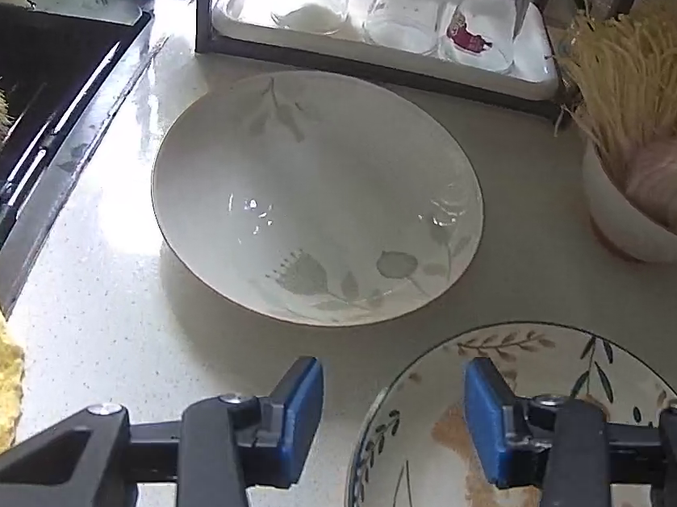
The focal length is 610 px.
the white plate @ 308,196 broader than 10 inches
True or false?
false
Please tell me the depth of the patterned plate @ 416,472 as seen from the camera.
I'd estimate 10 inches.
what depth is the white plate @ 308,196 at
Roughly 14 inches from the viewpoint.
